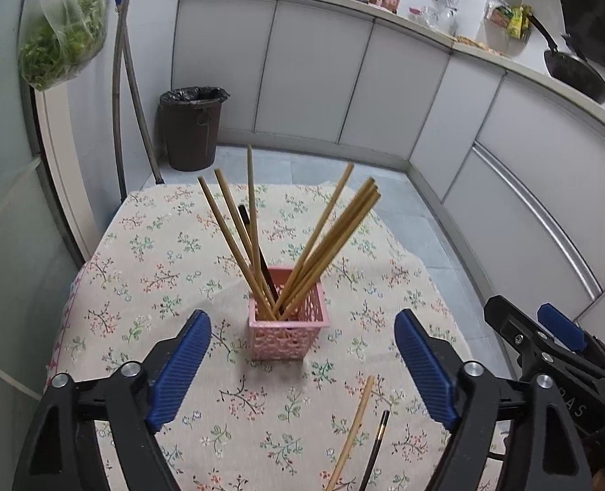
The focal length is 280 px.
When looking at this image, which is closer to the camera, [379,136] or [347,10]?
[347,10]

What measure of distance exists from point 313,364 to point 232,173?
918 mm

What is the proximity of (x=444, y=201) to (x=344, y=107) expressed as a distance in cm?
60.9

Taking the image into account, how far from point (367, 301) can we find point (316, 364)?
13.9 cm

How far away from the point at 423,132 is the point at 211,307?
129.8 centimetres

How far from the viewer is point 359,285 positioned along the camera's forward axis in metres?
0.433

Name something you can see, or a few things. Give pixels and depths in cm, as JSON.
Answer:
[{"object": "pink lattice holder", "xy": [289, 328], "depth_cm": 26.5}, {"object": "wooden chopstick", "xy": [343, 454], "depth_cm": 24.1}, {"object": "dark bin", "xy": [192, 128], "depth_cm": 88.7}, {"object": "floral tablecloth", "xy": [162, 272], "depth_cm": 37.1}, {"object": "black chopstick", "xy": [371, 460], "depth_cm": 24.1}]

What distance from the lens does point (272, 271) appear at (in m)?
0.302

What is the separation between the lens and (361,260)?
457 millimetres

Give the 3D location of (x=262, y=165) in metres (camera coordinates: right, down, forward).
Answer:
(-0.175, -0.345, 1.149)

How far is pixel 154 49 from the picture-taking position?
678 millimetres

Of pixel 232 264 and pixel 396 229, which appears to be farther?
pixel 396 229

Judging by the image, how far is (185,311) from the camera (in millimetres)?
334

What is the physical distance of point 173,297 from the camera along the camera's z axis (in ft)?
1.130

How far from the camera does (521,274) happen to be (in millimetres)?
646

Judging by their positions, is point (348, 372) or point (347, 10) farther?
point (347, 10)

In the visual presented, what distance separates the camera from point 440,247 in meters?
0.997

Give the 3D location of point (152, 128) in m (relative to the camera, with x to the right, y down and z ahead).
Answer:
(-0.585, -0.454, 0.887)
